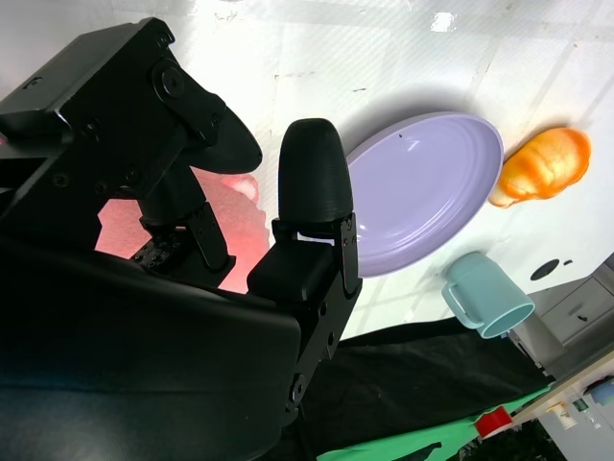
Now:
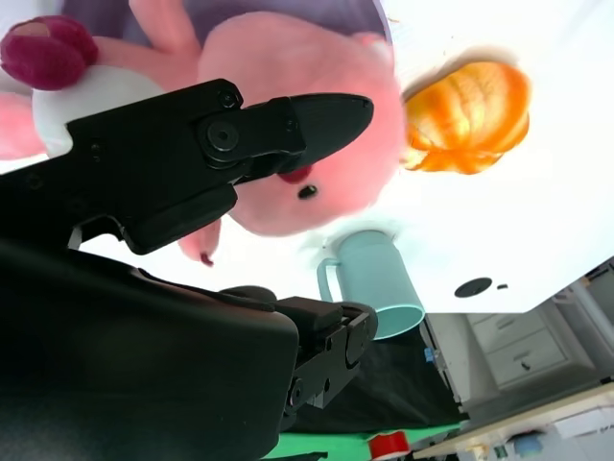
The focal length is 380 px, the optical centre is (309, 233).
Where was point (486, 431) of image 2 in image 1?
[562, 389]
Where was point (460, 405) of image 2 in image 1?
[543, 370]
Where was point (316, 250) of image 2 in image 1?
[430, 278]
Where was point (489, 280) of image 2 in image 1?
[557, 260]
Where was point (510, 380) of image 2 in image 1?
[572, 335]
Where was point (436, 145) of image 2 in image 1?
[529, 193]
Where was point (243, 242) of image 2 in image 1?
[382, 289]
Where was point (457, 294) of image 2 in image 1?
[532, 278]
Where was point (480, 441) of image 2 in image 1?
[557, 400]
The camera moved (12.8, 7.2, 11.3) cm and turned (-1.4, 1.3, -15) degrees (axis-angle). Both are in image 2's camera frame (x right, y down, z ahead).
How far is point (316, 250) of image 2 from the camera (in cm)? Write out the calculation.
In image 1: (430, 278)
Lens distortion: small
With the camera's turn undone = (430, 278) rotated by (1.4, -1.3, 15) degrees = (406, 297)
Disparity in x = 406 − 316 = 90 px
Pixels from centre = 406 − 309 = 97 px
Depth = (focal length × move right − pixels from centre × move ahead) / disparity = (380 × 12.8 − 97 × 11.3) / 90 = (4864 − 1096.1) / 90 = 3767.9 / 90 = 41.9 cm
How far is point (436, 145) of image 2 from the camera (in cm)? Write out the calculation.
In image 1: (529, 193)
Lens distortion: small
With the camera's turn undone = (529, 193) rotated by (1.4, -1.3, 15) degrees = (522, 241)
Disparity in y = 241 − 145 = 96 px
Pixels from centre = 241 − 233 = 8 px
Depth = (focal length × move down − pixels from centre × move ahead) / disparity = (380 × 7.2 − 8 × 11.3) / 96 = (2736 − 90.4) / 96 = 2645.6 / 96 = 27.6 cm
